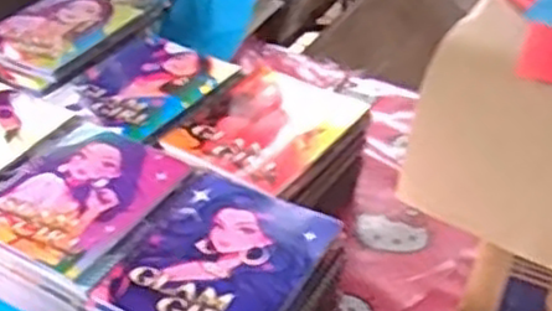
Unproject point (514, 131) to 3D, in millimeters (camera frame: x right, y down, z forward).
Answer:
(176, -19, 662)

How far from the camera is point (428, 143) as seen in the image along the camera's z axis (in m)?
0.694

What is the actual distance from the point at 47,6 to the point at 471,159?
659 millimetres

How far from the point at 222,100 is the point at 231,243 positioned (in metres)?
0.240

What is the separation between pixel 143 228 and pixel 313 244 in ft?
0.514

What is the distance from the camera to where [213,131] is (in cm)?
90.1

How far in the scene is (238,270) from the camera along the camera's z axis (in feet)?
2.404

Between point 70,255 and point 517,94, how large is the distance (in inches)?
15.75

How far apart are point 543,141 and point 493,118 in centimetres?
3.9

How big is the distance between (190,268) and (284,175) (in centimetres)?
16.0

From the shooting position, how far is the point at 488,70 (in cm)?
67.4

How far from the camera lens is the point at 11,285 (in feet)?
2.509

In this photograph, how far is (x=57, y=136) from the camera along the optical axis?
0.878m

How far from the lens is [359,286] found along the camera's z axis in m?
0.884

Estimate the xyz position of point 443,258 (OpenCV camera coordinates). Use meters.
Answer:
(0.174, 0.109, 0.929)

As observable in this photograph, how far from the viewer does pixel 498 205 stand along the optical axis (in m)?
0.672

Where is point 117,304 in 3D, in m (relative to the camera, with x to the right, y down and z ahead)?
(-0.136, 0.128, 0.697)

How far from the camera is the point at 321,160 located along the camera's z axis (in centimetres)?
87.1
